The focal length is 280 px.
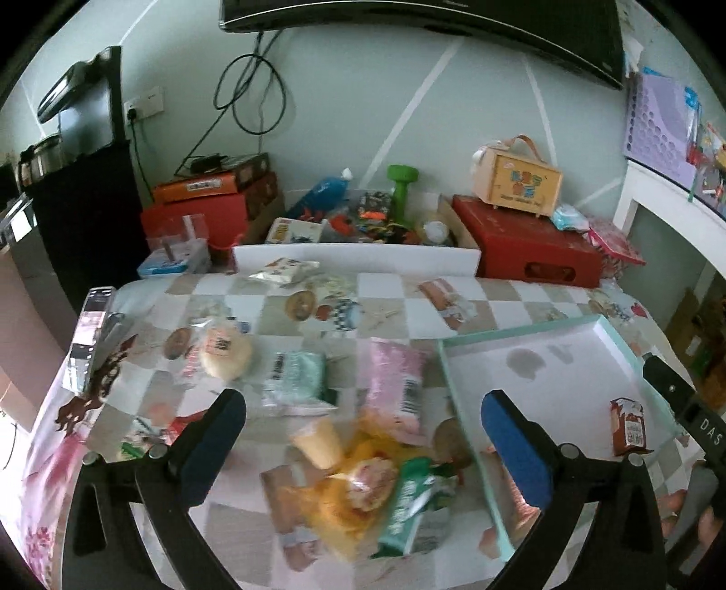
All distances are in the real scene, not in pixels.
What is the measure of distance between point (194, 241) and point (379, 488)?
0.577m

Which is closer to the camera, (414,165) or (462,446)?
(462,446)

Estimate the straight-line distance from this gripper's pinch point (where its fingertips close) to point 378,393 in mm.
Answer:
110

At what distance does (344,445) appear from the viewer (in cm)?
22.4

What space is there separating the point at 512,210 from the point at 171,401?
756 millimetres

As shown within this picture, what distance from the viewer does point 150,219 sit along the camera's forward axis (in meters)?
0.492

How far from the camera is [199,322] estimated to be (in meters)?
0.327

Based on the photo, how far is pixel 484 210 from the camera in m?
0.566

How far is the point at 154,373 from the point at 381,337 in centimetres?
28.4

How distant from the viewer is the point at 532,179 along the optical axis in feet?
1.671

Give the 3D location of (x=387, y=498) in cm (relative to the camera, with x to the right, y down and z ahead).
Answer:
(1.7, 12.5, 15.8)

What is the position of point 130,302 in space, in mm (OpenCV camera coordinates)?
(-405, -18, 366)

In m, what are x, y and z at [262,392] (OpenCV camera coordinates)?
(-0.101, 0.081, 0.263)

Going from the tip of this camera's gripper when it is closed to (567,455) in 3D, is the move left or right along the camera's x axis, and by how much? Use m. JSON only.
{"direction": "right", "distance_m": 0.061}

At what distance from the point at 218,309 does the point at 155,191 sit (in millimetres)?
413

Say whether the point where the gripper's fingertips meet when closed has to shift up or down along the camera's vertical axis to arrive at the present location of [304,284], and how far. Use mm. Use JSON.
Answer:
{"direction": "up", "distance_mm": 74}

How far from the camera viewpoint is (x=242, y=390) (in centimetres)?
26.2

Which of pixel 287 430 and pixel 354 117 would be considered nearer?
pixel 287 430

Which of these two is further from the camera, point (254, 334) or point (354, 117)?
point (354, 117)

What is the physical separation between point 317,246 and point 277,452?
0.302 meters

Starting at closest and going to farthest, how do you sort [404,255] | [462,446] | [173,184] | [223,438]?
1. [223,438]
2. [462,446]
3. [404,255]
4. [173,184]

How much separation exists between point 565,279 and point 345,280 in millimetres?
472

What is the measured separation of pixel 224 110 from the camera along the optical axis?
0.471m

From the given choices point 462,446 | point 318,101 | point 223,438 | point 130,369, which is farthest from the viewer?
point 318,101

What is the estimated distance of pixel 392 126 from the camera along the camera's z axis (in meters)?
0.551

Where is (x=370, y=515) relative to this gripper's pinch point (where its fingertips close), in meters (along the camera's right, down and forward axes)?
(0.006, 0.100, 0.019)

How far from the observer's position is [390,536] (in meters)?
0.139
